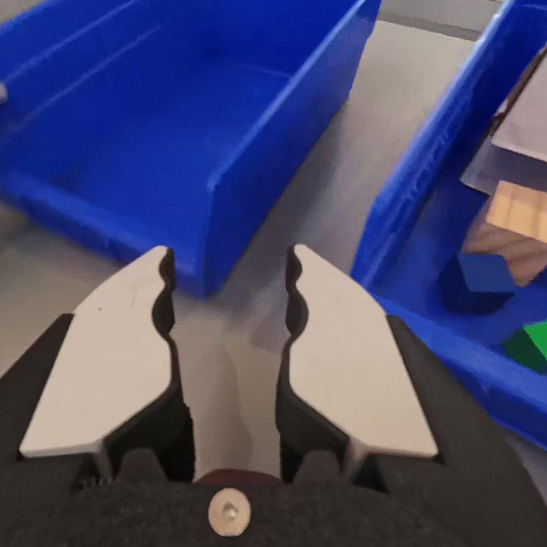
Question: Camera distance of the spot at (x=379, y=119) in centimetres? Roughly is fine. Leave out the unit.
Answer: 33

Question: Okay, how far behind the spot at (x=104, y=38) does the spot at (x=157, y=120) sit in centimetres? Roughly is fine. Leave out the unit.
Answer: 5

Question: Check whether the distance from the camera to the spot at (x=74, y=336) exceeds 20 centimeters. Answer yes or no.
Answer: no

